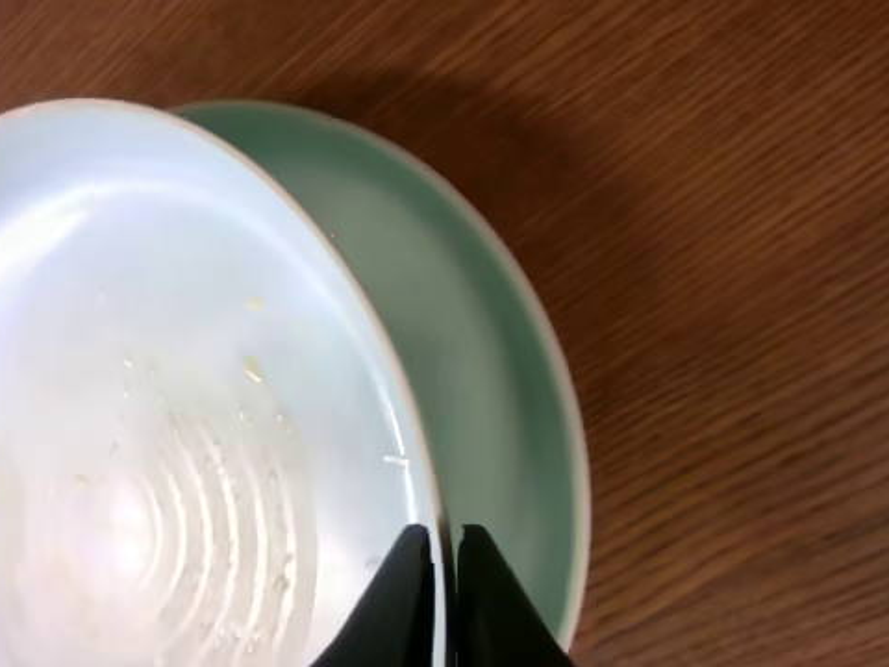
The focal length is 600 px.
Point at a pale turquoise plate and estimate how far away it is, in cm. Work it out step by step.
Pixel: (436, 269)
Edge pixels: (292, 108), (588, 549)
Span in pixels = √((588 - 292)² + (549 - 108)²) = 531 px
Real span ≈ 13.8 cm
Distance from the camera = focal length × real span / span in pixels = 600 × 13.8 / 531 = 15.6 cm
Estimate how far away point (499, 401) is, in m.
0.144
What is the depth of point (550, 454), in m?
0.140
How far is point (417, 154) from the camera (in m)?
0.156
